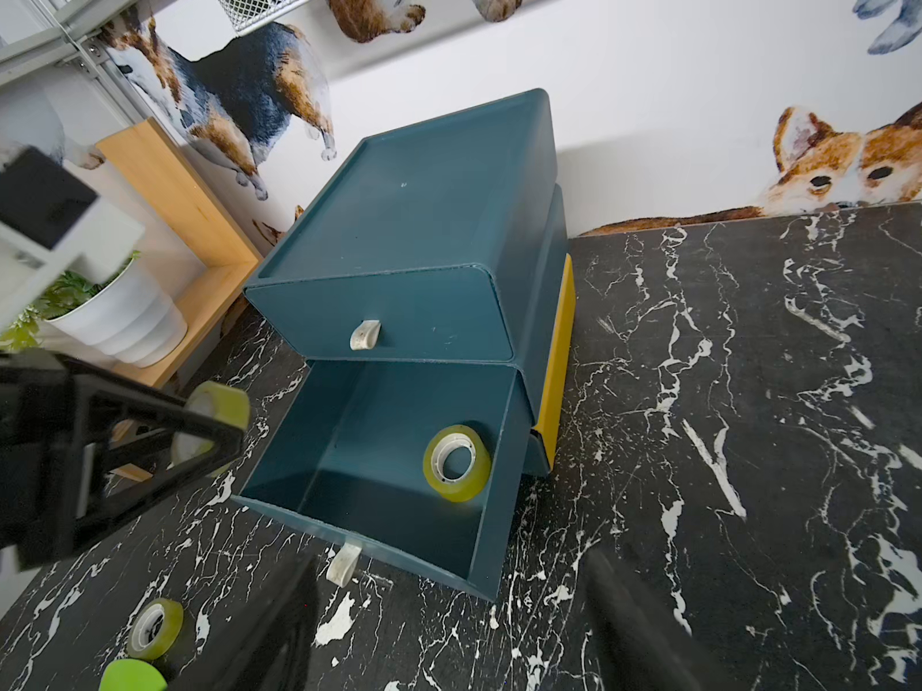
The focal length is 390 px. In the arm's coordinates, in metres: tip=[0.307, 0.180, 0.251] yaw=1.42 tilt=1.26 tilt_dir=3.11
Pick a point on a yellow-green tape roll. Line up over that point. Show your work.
Yellow-green tape roll: pixel (464, 488)
Where the gripper would land: (576, 690)
Gap right in the picture ≈ -0.046 m
Gap up in the picture ≈ 0.096 m
Picture right, in the arm's axes = (cos(yaw), sin(yaw)) = (cos(1.42), sin(1.42)) = (0.150, 0.989)
Picture up, in the arm's axes = (-sin(yaw), cos(yaw)) = (-0.989, 0.150)
Move = gap right × picture right + gap up × picture up = -0.046 × (0.150, 0.989) + 0.096 × (-0.989, 0.150) = (-0.102, -0.031) m
Goal = tip + move = (0.307, 0.180) + (-0.102, -0.031) = (0.205, 0.149) m
Length of the move = √((-0.102)² + (-0.031)²) = 0.107 m
Lined up to begin with (within 0.02 m)? 0.107 ≥ 0.02, so no
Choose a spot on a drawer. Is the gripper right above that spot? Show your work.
Drawer: pixel (337, 478)
Where the gripper would land: (576, 690)
Gap right in the picture ≈ -0.164 m
Gap up in the picture ≈ 0.129 m
Picture right, in the arm's axes = (cos(yaw), sin(yaw)) = (cos(1.42), sin(1.42)) = (0.150, 0.989)
Picture up, in the arm's axes = (-sin(yaw), cos(yaw)) = (-0.989, 0.150)
Move = gap right × picture right + gap up × picture up = -0.164 × (0.150, 0.989) + 0.129 × (-0.989, 0.150) = (-0.152, -0.143) m
Goal = tip + move = (0.307, 0.180) + (-0.152, -0.143) = (0.155, 0.037) m
Length of the move = √((-0.152)² + (-0.143)²) = 0.209 m
Lined up (within 0.02 m)? 0.209 ≥ 0.02, so no
